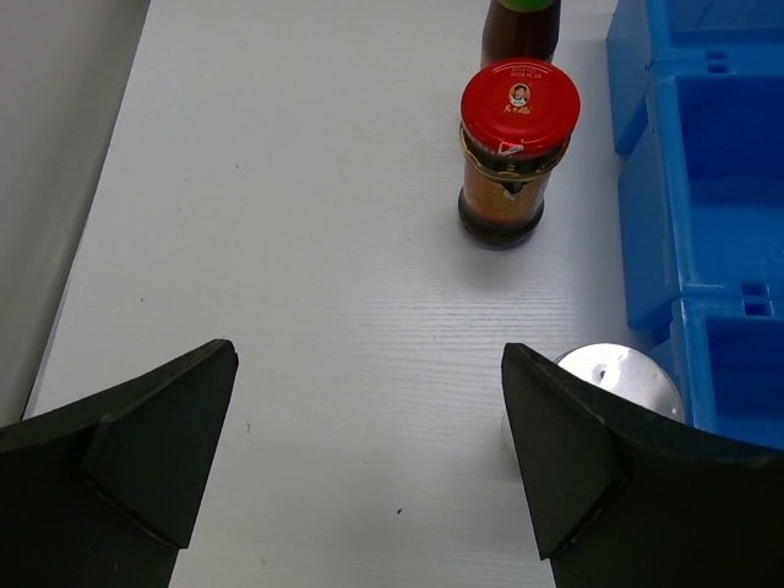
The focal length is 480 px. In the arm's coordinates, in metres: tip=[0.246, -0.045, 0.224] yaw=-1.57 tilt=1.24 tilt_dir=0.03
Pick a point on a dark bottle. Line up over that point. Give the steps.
Dark bottle: pixel (521, 27)
Where the gripper would land: (403, 425)
Gap right in the picture ~ 0.087 m
Gap up in the picture ~ 0.238 m
Picture right, in the arm's axes = (cos(yaw), sin(yaw)) = (cos(-1.57), sin(-1.57)) = (0.001, -1.000)
Picture up, in the arm's axes = (-sin(yaw), cos(yaw)) = (1.000, 0.001)
Move = gap right * picture right + gap up * picture up = 0.087 * (0.001, -1.000) + 0.238 * (1.000, 0.001) = (0.238, -0.087) m
Goal = tip + move = (0.246, -0.045) + (0.238, -0.087) = (0.484, -0.132) m
Distance to move = sqrt(0.238**2 + (-0.087)**2) = 0.253 m
Lined up already (within 0.02 m)? 0.253 >= 0.02, so no
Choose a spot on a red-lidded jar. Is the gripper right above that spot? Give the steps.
Red-lidded jar: pixel (521, 103)
Where the gripper would land: (403, 425)
Gap right in the picture ~ 0.076 m
Gap up in the picture ~ 0.159 m
Picture right, in the arm's axes = (cos(yaw), sin(yaw)) = (cos(-1.57), sin(-1.57)) = (0.001, -1.000)
Picture up, in the arm's axes = (-sin(yaw), cos(yaw)) = (1.000, 0.001)
Move = gap right * picture right + gap up * picture up = 0.076 * (0.001, -1.000) + 0.159 * (1.000, 0.001) = (0.159, -0.076) m
Goal = tip + move = (0.246, -0.045) + (0.159, -0.076) = (0.405, -0.121) m
Distance to move = sqrt(0.159**2 + (-0.076)**2) = 0.176 m
Lined up (within 0.02 m)? 0.176 >= 0.02, so no
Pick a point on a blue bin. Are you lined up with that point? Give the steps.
Blue bin: pixel (719, 352)
Where the gripper would land: (403, 425)
Gap right in the picture ~ 0.200 m
Gap up in the picture ~ 0.036 m
Picture right, in the arm's axes = (cos(yaw), sin(yaw)) = (cos(-1.57), sin(-1.57)) = (0.001, -1.000)
Picture up, in the arm's axes = (-sin(yaw), cos(yaw)) = (1.000, 0.001)
Move = gap right * picture right + gap up * picture up = 0.200 * (0.001, -1.000) + 0.036 * (1.000, 0.001) = (0.036, -0.200) m
Goal = tip + move = (0.246, -0.045) + (0.036, -0.200) = (0.282, -0.245) m
Distance to move = sqrt(0.036**2 + (-0.200)**2) = 0.203 m
Lined up (within 0.02 m)? 0.203 >= 0.02, so no
